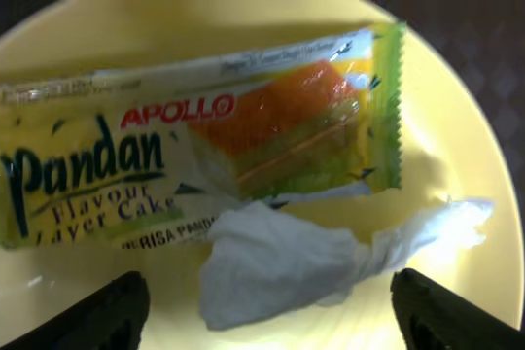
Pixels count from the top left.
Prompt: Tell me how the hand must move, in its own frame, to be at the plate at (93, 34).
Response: Left 4.8 centimeters, up 6.9 centimeters, forward 2.5 centimeters

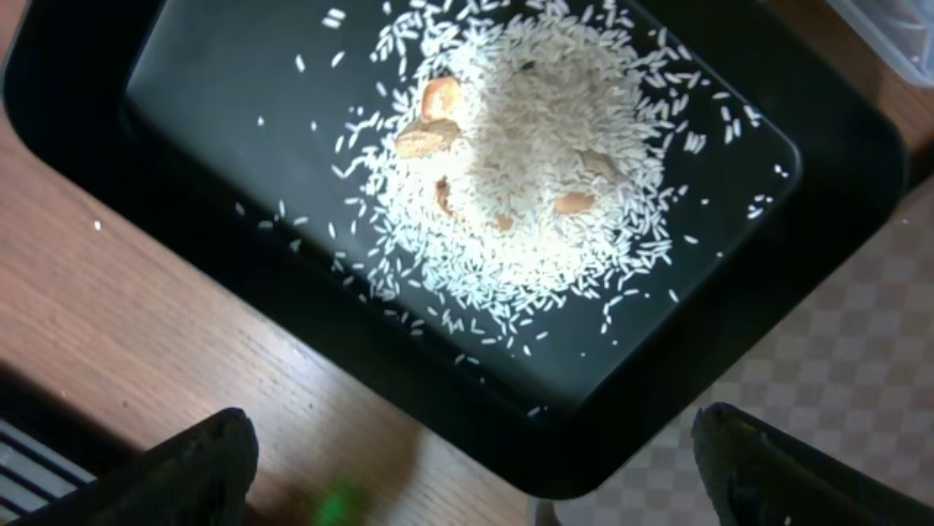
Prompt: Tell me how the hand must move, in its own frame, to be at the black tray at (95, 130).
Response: Left 15.4 centimeters, up 3.6 centimeters, forward 12.6 centimeters

